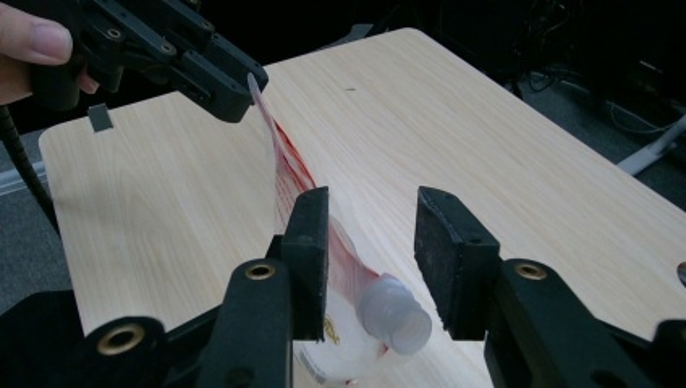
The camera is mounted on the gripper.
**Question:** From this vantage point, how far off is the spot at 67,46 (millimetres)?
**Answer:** around 156 millimetres

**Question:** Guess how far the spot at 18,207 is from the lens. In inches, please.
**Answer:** around 39.7 inches

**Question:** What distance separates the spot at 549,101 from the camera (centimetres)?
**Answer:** around 158.7 centimetres

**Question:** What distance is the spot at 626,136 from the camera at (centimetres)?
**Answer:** around 147.8 centimetres

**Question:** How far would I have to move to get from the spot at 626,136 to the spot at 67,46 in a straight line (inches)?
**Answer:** around 74.1 inches

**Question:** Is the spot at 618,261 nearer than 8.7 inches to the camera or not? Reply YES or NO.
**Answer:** NO

